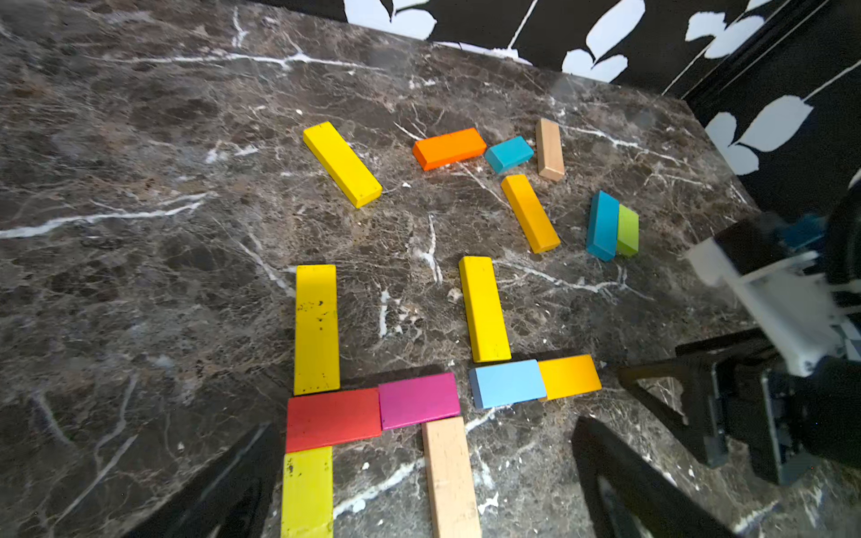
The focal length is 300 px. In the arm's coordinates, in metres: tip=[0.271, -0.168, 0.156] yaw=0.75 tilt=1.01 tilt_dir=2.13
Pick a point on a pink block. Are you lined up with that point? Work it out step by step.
Pink block: pixel (417, 400)
Where the gripper would land if lowered vertically: (366, 438)
Error right in the image: about 0.034 m
Error up in the image: about 0.023 m
Image right, in the arm's axes = (cos(yaw), sin(yaw)) = (cos(0.75), sin(0.75)) = (0.732, 0.682)
Image up, in the arm's axes = (-sin(yaw), cos(yaw)) = (-0.682, 0.732)
Move = error right * image right + error up * image up = 0.034 * (0.732, 0.682) + 0.023 * (-0.682, 0.732) = (0.009, 0.040) m
Goal = tip + move = (0.271, -0.168) + (0.009, 0.040) = (0.280, -0.128) m
Length of the move = sqrt(0.009^2 + 0.040^2) = 0.041 m
Lined up (within 0.02 m)? 0.041 >= 0.02, so no
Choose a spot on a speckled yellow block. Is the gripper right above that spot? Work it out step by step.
Speckled yellow block: pixel (309, 490)
Where the gripper would land if lowered vertically: (366, 438)
Error right in the image: about -0.032 m
Error up in the image: about -0.025 m
Image right, in the arm's axes = (cos(yaw), sin(yaw)) = (cos(0.75), sin(0.75)) = (0.732, 0.682)
Image up, in the arm's axes = (-sin(yaw), cos(yaw)) = (-0.682, 0.732)
Move = error right * image right + error up * image up = -0.032 * (0.732, 0.682) + (-0.025) * (-0.682, 0.732) = (-0.006, -0.040) m
Goal = tip + move = (0.271, -0.168) + (-0.006, -0.040) = (0.265, -0.208) m
Length of the move = sqrt((-0.006)^2 + (-0.040)^2) = 0.040 m
Lined up (within 0.02 m)? 0.040 >= 0.02, so no
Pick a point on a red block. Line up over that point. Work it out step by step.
Red block: pixel (330, 419)
Where the gripper would land if lowered vertically: (366, 438)
Error right in the image: about -0.025 m
Error up in the image: about 0.011 m
Image right, in the arm's axes = (cos(yaw), sin(yaw)) = (cos(0.75), sin(0.75)) = (0.732, 0.682)
Image up, in the arm's axes = (-sin(yaw), cos(yaw)) = (-0.682, 0.732)
Move = error right * image right + error up * image up = -0.025 * (0.732, 0.682) + 0.011 * (-0.682, 0.732) = (-0.026, -0.009) m
Goal = tip + move = (0.271, -0.168) + (-0.026, -0.009) = (0.245, -0.177) m
Length of the move = sqrt((-0.026)^2 + (-0.009)^2) = 0.028 m
Lined up before moving (within 0.02 m)? 0.028 >= 0.02, so no
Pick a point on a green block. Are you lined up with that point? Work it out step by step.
Green block: pixel (629, 219)
Where the gripper would land if lowered vertically: (366, 438)
Error right in the image: about 0.314 m
Error up in the image: about 0.230 m
Image right, in the arm's axes = (cos(yaw), sin(yaw)) = (cos(0.75), sin(0.75)) = (0.732, 0.682)
Image up, in the arm's axes = (-sin(yaw), cos(yaw)) = (-0.682, 0.732)
Move = error right * image right + error up * image up = 0.314 * (0.732, 0.682) + 0.230 * (-0.682, 0.732) = (0.073, 0.383) m
Goal = tip + move = (0.271, -0.168) + (0.073, 0.383) = (0.344, 0.215) m
Length of the move = sqrt(0.073^2 + 0.383^2) = 0.390 m
Lined up (within 0.02 m)? 0.390 >= 0.02, so no
